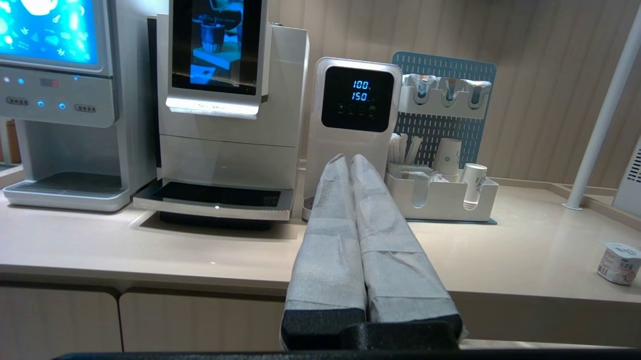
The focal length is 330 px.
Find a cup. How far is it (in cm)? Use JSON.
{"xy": [474, 171], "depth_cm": 80.6}
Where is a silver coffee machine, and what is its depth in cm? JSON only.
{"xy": [232, 58], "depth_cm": 55.8}
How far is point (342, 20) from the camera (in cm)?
103.2
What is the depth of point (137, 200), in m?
0.611
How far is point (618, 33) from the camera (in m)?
1.091
